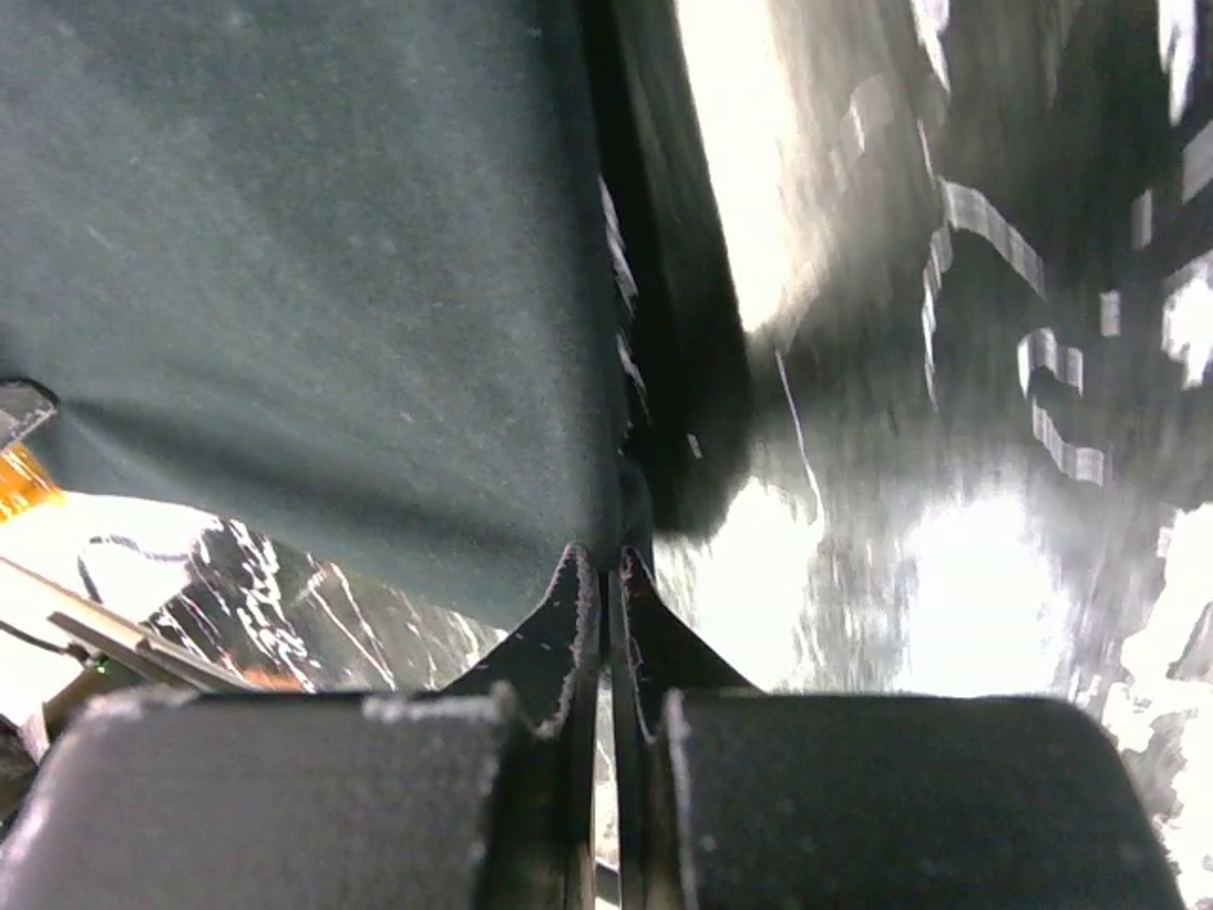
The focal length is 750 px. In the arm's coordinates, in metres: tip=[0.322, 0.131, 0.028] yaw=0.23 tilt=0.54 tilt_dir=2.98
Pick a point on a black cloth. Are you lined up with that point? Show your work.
Black cloth: at (309, 289)
Going straight down, the gripper lands at: (642, 512)
Error right in the image ~ -0.081 m
Error up in the image ~ 0.036 m
Image right, in the arm's axes = (cos(yaw), sin(yaw)) = (cos(0.23), sin(0.23)) = (0.974, 0.228)
Image up, in the arm's axes = (-sin(yaw), cos(yaw)) = (-0.228, 0.974)
Move = error right * image right + error up * image up = -0.081 * (0.974, 0.228) + 0.036 * (-0.228, 0.974) = (-0.087, 0.017) m
New position = tip + move = (0.322, 0.131) + (-0.087, 0.017) = (0.235, 0.148) m
Distance to move = sqrt((-0.087)**2 + 0.017**2) = 0.089 m
Lined up (within 0.02 m)? 0.089 >= 0.02, so no
